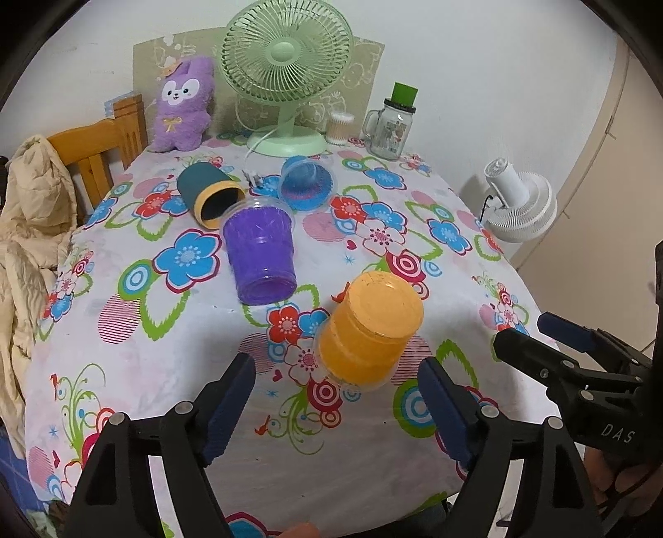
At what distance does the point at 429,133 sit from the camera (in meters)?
0.617

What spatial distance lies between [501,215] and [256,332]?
0.827 metres

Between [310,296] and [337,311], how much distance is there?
78mm

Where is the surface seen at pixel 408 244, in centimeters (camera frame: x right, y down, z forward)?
(10.2, -6.1, 33.6)

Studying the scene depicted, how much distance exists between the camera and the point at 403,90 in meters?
0.401

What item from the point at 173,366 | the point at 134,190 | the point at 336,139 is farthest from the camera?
the point at 336,139

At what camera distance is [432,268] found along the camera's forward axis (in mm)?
314

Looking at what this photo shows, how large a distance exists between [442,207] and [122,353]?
1.729ft

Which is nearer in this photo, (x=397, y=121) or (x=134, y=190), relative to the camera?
(x=134, y=190)

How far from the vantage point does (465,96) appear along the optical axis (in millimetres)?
515

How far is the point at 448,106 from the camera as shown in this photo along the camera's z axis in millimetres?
546

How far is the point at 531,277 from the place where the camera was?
1081 millimetres

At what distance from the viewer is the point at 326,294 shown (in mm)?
258

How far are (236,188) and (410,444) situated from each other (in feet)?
1.107

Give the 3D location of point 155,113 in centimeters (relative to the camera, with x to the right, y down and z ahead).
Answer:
(-43.4, -42.8, 39.1)

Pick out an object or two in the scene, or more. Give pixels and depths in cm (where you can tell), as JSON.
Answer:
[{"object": "blue cup", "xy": [306, 183], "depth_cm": 34.8}, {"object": "purple cup", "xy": [261, 254], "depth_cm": 20.2}, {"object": "green fan", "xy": [286, 61]}, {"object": "orange cup", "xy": [369, 327], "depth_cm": 14.9}, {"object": "dark green cup", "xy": [209, 195], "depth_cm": 24.5}, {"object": "worktop", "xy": [414, 256], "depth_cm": 31.9}]

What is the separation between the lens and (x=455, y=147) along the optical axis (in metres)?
0.662

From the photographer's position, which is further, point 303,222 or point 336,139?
point 336,139
